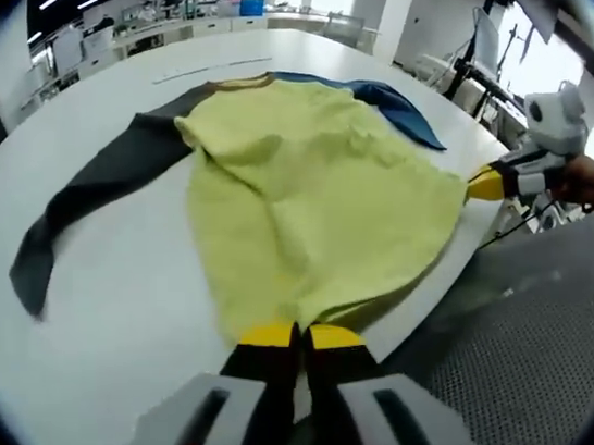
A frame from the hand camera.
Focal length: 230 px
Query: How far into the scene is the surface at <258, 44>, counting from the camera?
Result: 589 mm
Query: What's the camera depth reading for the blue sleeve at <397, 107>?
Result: 352 mm
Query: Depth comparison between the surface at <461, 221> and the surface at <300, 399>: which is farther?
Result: The surface at <461, 221>
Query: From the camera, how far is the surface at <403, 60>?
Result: 3711 mm
